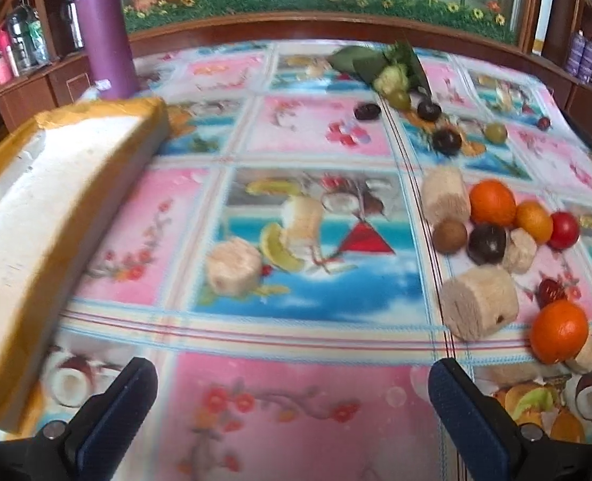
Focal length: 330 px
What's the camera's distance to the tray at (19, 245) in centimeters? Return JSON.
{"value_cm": 19.8}
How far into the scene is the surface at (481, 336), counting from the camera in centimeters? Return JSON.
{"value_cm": 12.9}
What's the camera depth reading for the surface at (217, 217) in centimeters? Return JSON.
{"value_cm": 21.1}
